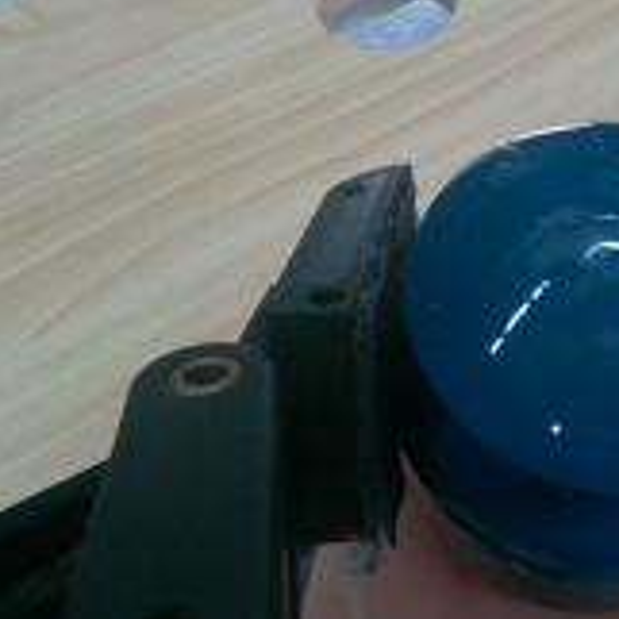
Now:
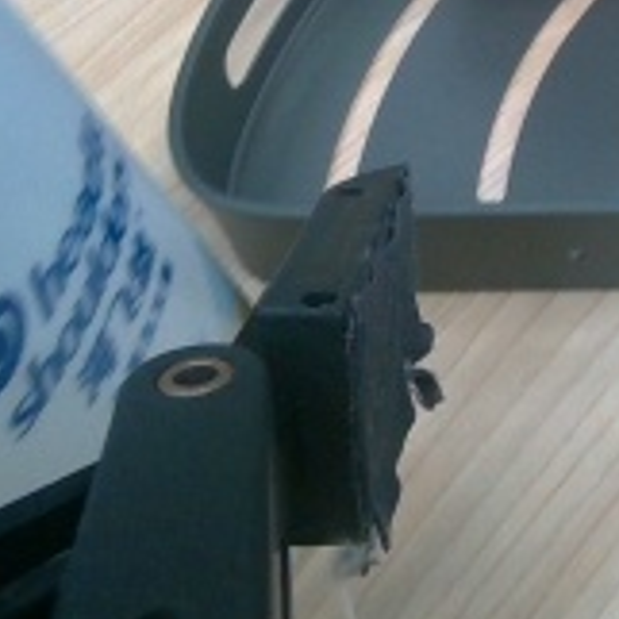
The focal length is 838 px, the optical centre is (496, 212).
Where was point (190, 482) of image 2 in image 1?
on the gripper
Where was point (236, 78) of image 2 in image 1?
out of view
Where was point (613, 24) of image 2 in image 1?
out of view
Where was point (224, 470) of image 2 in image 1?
on the gripper
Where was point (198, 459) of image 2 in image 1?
on the gripper
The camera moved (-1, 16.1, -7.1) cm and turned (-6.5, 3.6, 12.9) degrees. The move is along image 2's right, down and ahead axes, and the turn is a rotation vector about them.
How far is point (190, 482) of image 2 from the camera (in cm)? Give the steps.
Same point in image 1: it moves with the camera, so can't triangulate
Estimated depth: about 5.9 cm
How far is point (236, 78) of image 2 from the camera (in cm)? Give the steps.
Same point in image 1: out of view, so can't triangulate
Estimated depth: about 22.3 cm
